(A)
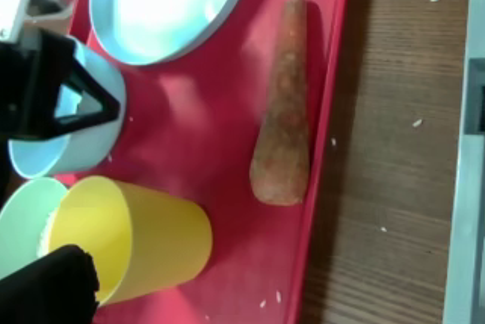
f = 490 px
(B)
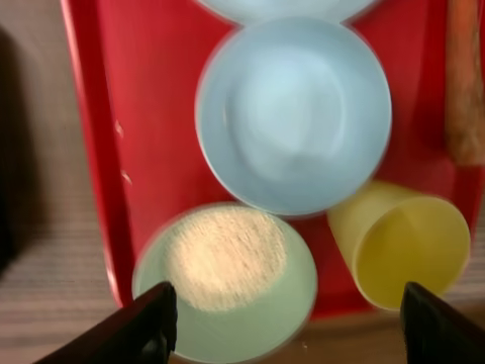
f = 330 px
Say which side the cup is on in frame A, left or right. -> Left
